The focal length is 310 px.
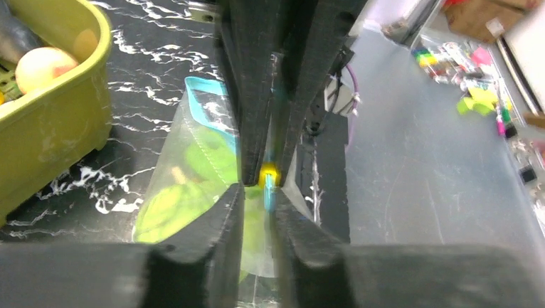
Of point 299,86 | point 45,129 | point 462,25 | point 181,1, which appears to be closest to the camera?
point 299,86

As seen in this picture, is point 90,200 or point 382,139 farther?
point 382,139

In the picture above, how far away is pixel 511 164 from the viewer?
2.105 feet

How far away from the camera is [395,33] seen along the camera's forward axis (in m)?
0.758

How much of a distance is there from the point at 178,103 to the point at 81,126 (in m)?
0.174

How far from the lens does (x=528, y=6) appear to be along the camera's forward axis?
91.87 inches

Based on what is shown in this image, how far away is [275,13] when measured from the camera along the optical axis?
109 millimetres

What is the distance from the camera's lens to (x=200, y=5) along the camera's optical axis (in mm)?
154

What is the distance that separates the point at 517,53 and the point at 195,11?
312.8 cm

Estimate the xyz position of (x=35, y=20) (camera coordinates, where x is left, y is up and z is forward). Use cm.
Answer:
(32.5, 18.3, 40.4)

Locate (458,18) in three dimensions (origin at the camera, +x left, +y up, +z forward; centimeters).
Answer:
(-147.3, 107.8, 247.3)

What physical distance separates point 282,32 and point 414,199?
47.2cm

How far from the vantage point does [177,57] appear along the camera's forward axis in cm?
54.0

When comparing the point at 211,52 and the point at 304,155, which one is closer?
the point at 304,155

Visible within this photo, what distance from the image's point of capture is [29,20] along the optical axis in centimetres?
41.2

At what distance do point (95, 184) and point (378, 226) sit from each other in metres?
0.408

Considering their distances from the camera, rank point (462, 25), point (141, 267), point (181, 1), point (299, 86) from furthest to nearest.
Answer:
point (462, 25) → point (181, 1) → point (299, 86) → point (141, 267)

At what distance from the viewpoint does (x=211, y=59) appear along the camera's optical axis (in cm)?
56.2

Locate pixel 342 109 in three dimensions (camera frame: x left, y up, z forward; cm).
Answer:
(-13.1, 8.3, 58.3)

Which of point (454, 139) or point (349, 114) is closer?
point (349, 114)

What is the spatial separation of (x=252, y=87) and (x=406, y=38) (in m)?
0.763

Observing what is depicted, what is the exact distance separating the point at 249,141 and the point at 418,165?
0.512 metres

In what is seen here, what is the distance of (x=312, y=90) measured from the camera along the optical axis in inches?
5.06
